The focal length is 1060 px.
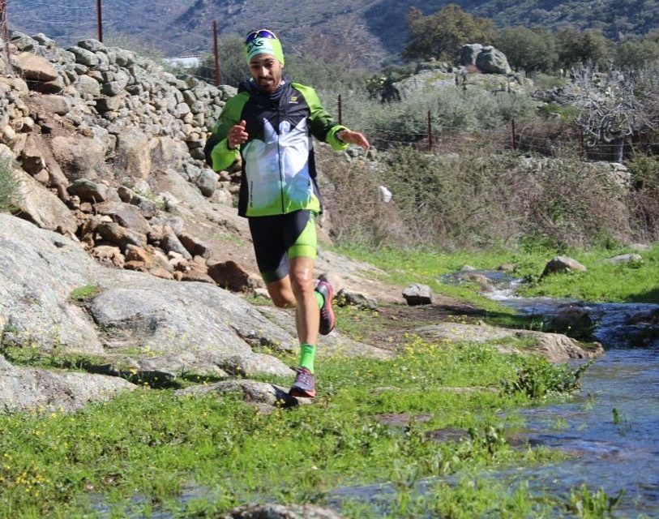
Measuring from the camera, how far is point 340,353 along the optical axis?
9.10 metres

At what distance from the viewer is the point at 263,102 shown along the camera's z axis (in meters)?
6.72

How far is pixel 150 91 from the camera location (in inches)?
767

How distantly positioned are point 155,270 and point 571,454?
8.18 meters

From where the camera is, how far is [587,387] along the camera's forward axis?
7.66m

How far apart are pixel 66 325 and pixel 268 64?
9.05 feet

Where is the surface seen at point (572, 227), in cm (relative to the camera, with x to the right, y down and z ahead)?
(559, -74, 2433)

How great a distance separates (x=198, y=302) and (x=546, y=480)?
16.9 ft

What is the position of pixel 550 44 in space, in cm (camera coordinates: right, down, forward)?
(1160, -1128, 5547)

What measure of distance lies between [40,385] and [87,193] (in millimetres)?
7409

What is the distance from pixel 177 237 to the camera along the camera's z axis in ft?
46.7

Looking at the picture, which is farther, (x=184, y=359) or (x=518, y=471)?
(x=184, y=359)

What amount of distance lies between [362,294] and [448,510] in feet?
28.3

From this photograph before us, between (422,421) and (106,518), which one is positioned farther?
(422,421)

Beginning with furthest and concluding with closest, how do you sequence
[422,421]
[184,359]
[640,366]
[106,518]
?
[640,366] > [184,359] > [422,421] > [106,518]

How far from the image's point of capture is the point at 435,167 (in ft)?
85.3

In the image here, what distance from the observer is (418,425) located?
595 centimetres

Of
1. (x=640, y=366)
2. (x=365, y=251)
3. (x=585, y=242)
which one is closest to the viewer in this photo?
(x=640, y=366)

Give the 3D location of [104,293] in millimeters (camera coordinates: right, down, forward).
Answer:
(-1898, 283, 8914)

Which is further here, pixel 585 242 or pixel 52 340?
pixel 585 242

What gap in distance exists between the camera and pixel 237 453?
5238 mm

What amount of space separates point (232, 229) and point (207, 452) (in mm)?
11497

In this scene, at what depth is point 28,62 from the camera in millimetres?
15297
